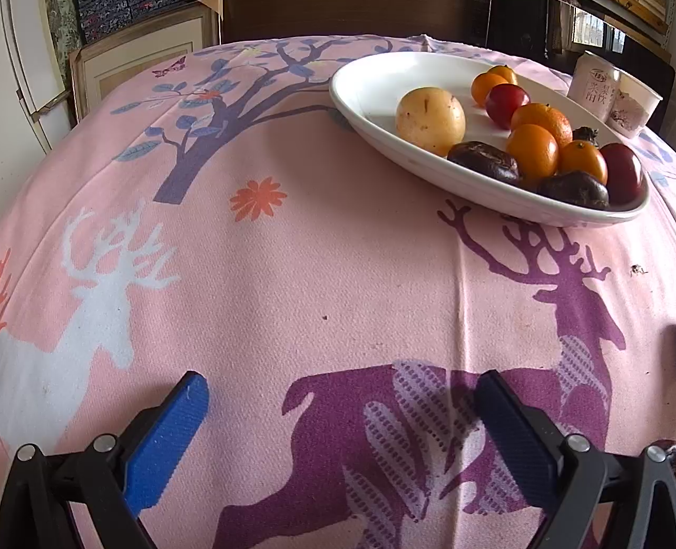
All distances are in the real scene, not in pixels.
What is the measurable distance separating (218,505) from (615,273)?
0.755 feet

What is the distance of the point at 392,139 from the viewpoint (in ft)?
0.48

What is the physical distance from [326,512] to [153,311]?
0.11 m

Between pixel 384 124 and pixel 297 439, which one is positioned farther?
pixel 384 124

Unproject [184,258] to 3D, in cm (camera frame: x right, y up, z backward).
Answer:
(-7.6, 0.8, -14.9)

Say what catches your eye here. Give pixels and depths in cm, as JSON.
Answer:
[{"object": "white oval plate", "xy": [372, 92], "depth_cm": 23.2}]

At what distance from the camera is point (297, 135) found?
213mm

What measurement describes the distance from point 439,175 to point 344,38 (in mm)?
418

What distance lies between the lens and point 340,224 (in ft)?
0.52

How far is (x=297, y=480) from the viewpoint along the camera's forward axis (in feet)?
0.30

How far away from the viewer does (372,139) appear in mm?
162

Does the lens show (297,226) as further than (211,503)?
Yes

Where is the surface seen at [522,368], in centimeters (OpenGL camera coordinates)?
(7.5, -3.8, -11.3)

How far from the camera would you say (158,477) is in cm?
6.8

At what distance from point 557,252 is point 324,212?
13.1cm

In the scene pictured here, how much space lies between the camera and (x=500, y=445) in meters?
0.09

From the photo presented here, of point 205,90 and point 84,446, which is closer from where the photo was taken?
point 84,446

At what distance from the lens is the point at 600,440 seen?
90 millimetres
